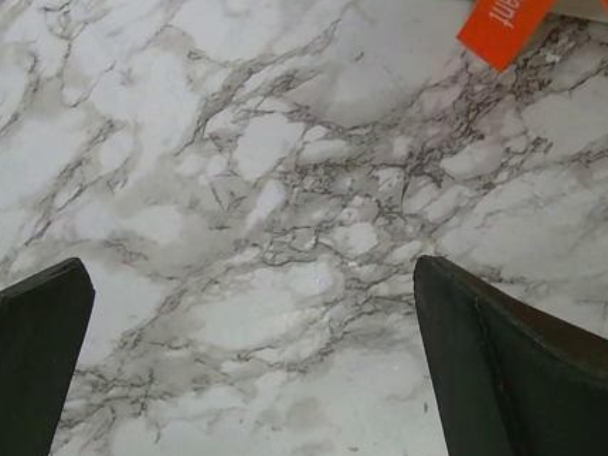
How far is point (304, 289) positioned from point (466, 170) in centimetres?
13.7

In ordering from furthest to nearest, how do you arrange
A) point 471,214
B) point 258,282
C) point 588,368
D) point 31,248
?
point 31,248, point 258,282, point 471,214, point 588,368

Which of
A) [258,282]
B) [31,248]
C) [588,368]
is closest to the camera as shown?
[588,368]

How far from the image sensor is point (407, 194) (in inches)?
14.97

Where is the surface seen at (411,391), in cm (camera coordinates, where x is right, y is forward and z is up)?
(7.0, 37.0, -10.6)

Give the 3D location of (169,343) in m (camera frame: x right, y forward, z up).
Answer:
(-0.100, 0.413, -0.086)

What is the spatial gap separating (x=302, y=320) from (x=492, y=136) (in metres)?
0.178

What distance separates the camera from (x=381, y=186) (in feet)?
1.262

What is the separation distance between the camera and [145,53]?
43.8 centimetres

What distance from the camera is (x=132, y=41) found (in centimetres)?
44.2

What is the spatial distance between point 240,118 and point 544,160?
213mm

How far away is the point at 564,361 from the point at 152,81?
1.347 ft

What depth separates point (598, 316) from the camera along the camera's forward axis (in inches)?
13.68

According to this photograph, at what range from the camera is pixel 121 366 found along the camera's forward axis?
1.381 ft

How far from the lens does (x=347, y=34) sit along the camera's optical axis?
399 millimetres

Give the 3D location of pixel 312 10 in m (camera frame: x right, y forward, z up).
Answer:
(0.006, 0.407, 0.162)

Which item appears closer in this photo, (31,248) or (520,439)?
(520,439)

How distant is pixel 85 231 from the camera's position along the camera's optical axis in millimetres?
438

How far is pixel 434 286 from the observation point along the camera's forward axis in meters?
0.136

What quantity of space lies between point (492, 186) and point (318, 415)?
193 mm

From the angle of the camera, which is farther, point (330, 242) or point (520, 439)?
point (330, 242)

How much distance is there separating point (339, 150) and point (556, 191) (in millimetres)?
143
